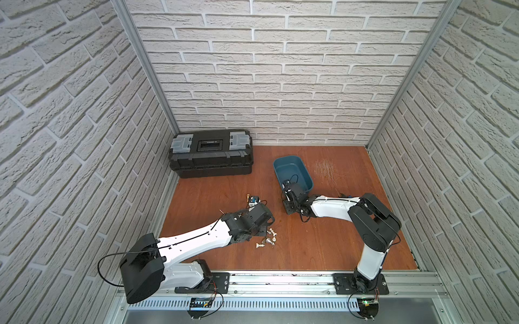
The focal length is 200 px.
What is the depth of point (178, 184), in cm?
104.1
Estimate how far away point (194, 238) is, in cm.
48.5
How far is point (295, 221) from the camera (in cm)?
93.0
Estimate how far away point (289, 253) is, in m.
0.831
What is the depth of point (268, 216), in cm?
63.2
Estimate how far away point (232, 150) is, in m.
0.978
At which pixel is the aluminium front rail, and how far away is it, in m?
(246, 285), 0.770 m
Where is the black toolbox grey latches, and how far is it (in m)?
(218, 153), 0.954 m
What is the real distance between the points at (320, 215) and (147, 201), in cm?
77.7
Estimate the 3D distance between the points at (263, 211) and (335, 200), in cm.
22.9
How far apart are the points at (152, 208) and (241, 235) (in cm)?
62.9
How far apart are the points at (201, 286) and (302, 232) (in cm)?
46.0
